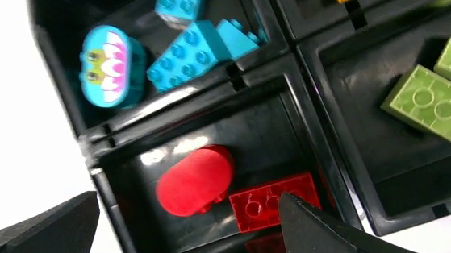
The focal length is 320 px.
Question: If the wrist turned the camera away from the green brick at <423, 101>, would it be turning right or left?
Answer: Left.

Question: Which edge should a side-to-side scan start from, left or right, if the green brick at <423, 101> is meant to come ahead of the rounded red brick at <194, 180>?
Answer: Right.

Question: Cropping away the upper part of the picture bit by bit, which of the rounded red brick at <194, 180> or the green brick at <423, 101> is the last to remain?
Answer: The rounded red brick.

